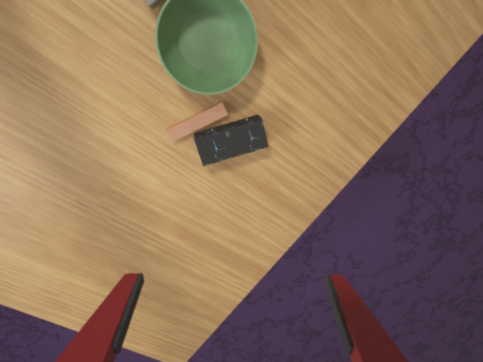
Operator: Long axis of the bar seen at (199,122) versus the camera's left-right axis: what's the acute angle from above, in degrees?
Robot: 25
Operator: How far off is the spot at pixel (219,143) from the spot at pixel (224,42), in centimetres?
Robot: 14
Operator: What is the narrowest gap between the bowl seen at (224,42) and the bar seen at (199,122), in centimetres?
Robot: 3
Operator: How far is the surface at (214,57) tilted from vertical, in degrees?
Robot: 90
